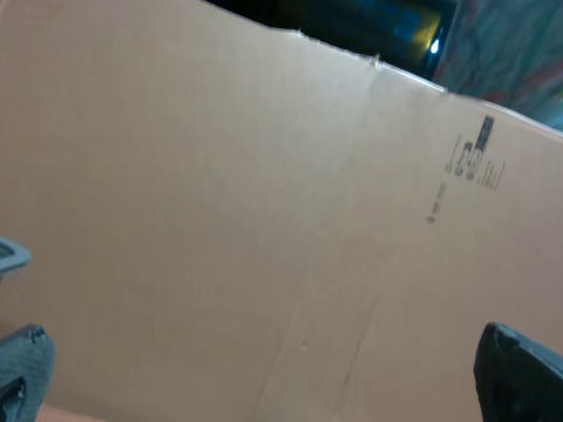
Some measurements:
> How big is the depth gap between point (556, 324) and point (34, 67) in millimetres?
150
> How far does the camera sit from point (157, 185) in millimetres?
648
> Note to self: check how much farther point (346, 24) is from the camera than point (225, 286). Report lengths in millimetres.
1512
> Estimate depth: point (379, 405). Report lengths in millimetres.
710
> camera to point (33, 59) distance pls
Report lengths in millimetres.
616
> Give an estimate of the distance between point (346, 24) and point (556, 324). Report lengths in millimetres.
1909
